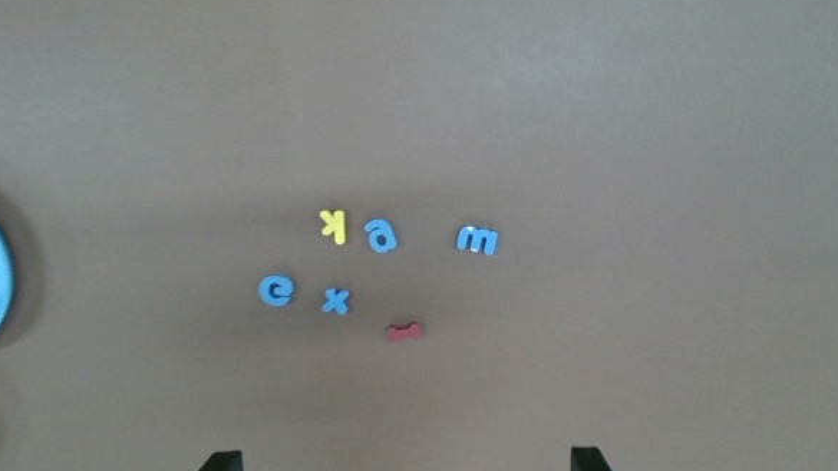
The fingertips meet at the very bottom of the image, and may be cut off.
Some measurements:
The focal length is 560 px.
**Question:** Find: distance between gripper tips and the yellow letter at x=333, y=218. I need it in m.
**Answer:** ~0.395 m

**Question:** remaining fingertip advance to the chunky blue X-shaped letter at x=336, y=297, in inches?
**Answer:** ~15.4 in

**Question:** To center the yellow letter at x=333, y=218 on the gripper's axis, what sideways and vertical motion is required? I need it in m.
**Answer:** left: 0.091 m, up: 0.052 m

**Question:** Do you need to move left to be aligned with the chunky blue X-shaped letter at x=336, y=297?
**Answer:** yes

